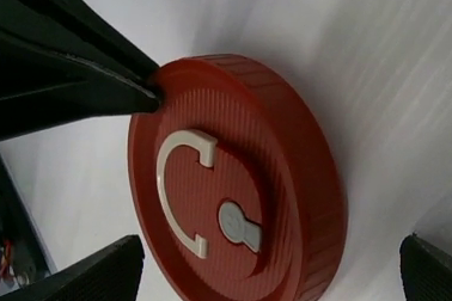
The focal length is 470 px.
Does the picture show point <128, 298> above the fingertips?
No.

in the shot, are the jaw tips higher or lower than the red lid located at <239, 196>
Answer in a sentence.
In the shot, the jaw tips appear lower than the red lid located at <239, 196>.

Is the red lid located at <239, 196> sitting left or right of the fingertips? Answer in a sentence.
The lateral correction needed for the red lid located at <239, 196> is to the left.

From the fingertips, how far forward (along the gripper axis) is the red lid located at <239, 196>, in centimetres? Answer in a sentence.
Only counting the approach direction, the red lid located at <239, 196> is forward of the fingertip plane by 2.5 centimetres.

